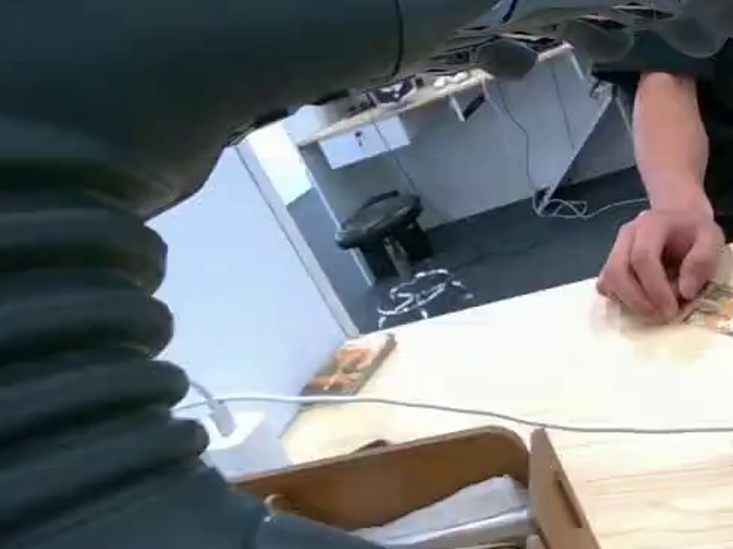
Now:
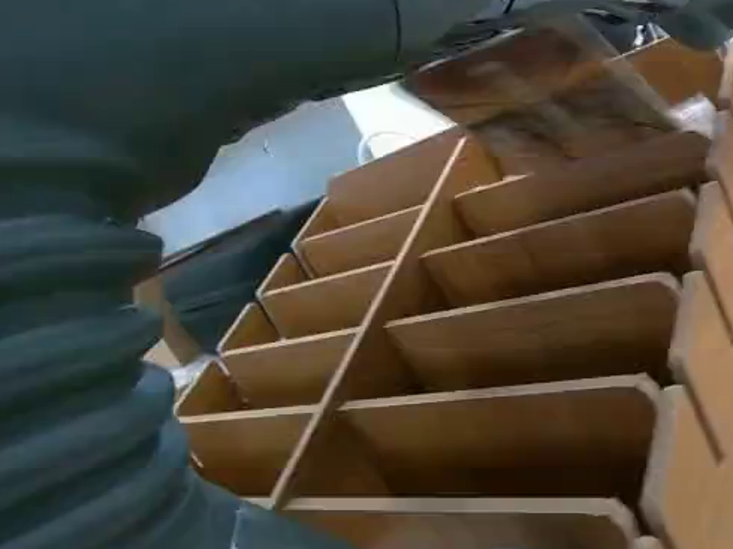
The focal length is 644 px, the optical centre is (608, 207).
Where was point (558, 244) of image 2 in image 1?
out of view
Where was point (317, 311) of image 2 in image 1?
out of view
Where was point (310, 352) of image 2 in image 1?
out of view
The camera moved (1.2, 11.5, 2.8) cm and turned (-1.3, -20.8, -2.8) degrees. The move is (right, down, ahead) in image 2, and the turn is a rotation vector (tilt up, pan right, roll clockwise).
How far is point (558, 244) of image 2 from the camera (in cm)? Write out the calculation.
Same point in image 1: out of view, so can't triangulate
Depth ≈ 16.3 cm
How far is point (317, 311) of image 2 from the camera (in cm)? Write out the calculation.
Same point in image 1: out of view, so can't triangulate
Depth ≈ 22.7 cm
